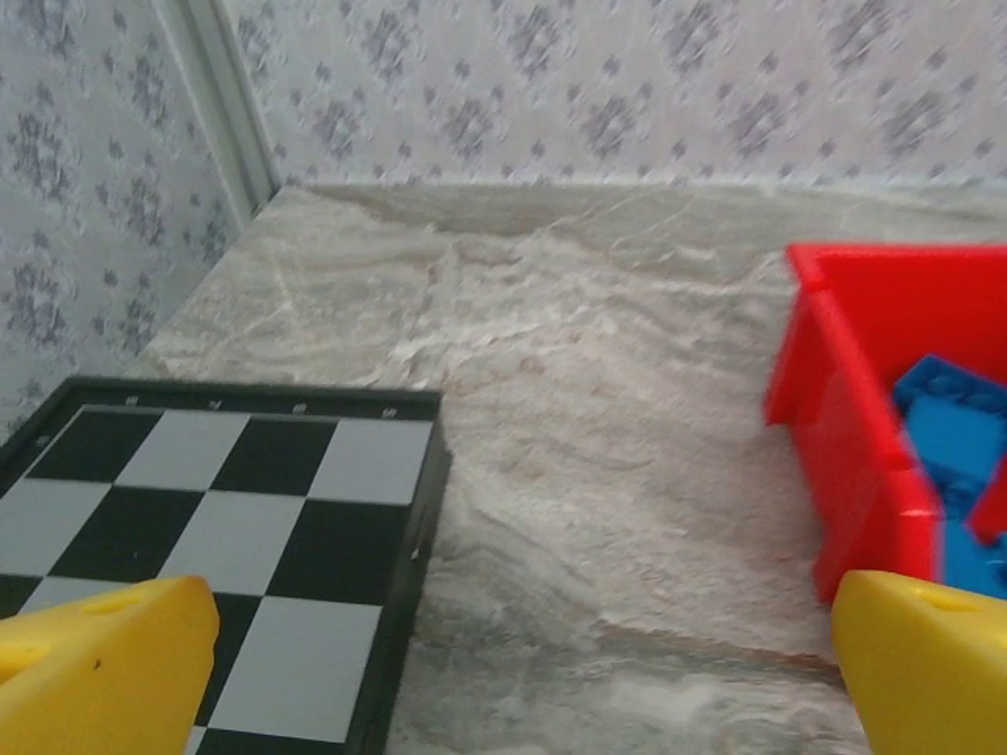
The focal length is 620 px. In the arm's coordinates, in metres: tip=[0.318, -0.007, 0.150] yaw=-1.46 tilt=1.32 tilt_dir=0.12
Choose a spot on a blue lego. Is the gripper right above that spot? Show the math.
Blue lego: at (960, 439)
Going straight down, the gripper lands: below the picture
Gap right in the picture ~ 0.169 m
Gap up in the picture ~ 0.120 m
Picture right, in the arm's axes = (cos(yaw), sin(yaw)) = (cos(-1.46), sin(-1.46)) = (0.111, -0.994)
Picture up, in the arm's axes = (-sin(yaw), cos(yaw)) = (0.994, 0.111)
Move = gap right * picture right + gap up * picture up = 0.169 * (0.111, -0.994) + 0.120 * (0.994, 0.111) = (0.138, -0.155) m
Goal = tip + move = (0.318, -0.007) + (0.138, -0.155) = (0.456, -0.162) m
Distance to move = sqrt(0.138**2 + (-0.155)**2) = 0.208 m
Lined up (within 0.02 m)? 0.208 >= 0.02, so no
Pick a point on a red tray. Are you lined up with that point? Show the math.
Red tray: at (878, 307)
Going straight down, the gripper lands: below the picture
Gap right in the picture ~ 0.158 m
Gap up in the picture ~ 0.182 m
Picture right, in the arm's axes = (cos(yaw), sin(yaw)) = (cos(-1.46), sin(-1.46)) = (0.111, -0.994)
Picture up, in the arm's axes = (-sin(yaw), cos(yaw)) = (0.994, 0.111)
Move = gap right * picture right + gap up * picture up = 0.158 * (0.111, -0.994) + 0.182 * (0.994, 0.111) = (0.198, -0.137) m
Goal = tip + move = (0.318, -0.007) + (0.198, -0.137) = (0.516, -0.144) m
Distance to move = sqrt(0.198**2 + (-0.137)**2) = 0.241 m
Lined up (within 0.02 m)? 0.241 >= 0.02, so no
